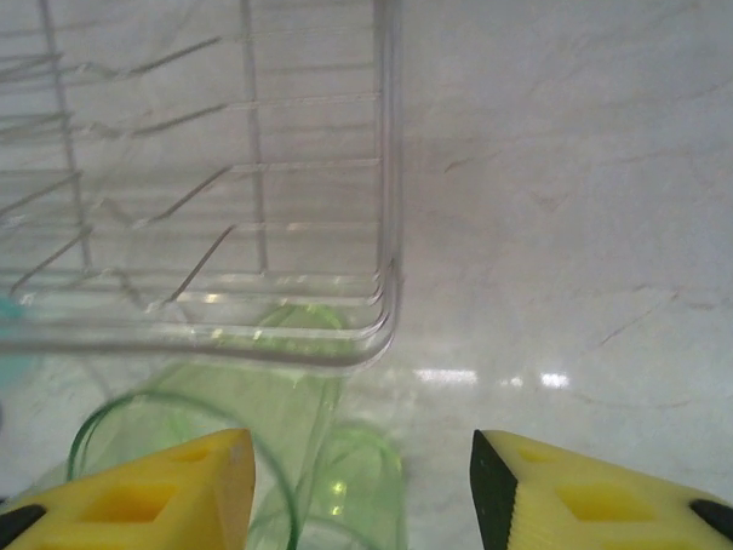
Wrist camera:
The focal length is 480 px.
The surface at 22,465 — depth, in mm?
353 millimeters
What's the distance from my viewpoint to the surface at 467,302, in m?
0.264 meters
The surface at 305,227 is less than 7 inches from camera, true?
nope
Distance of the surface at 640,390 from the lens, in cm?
25.9 centimeters
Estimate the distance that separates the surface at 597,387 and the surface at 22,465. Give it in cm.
40.7 centimeters
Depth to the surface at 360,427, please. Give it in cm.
29.4 centimeters
